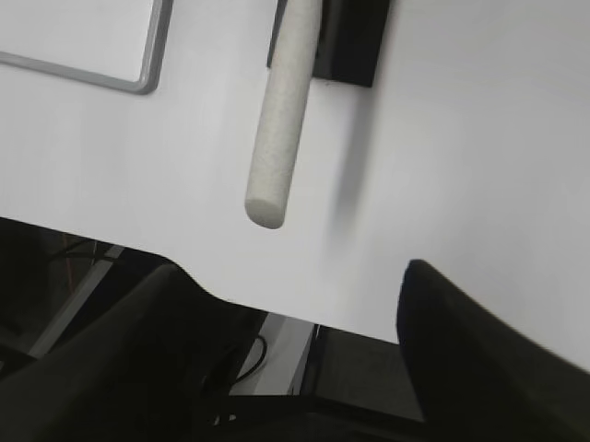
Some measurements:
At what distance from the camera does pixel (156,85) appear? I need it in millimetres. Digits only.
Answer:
347
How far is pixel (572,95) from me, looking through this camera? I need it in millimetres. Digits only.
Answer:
318
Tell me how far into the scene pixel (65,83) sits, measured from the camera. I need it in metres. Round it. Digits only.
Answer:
0.35
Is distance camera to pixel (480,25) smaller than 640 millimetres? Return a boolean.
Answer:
True
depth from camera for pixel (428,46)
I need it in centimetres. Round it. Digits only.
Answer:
32
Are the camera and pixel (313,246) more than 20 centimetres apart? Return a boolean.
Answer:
True
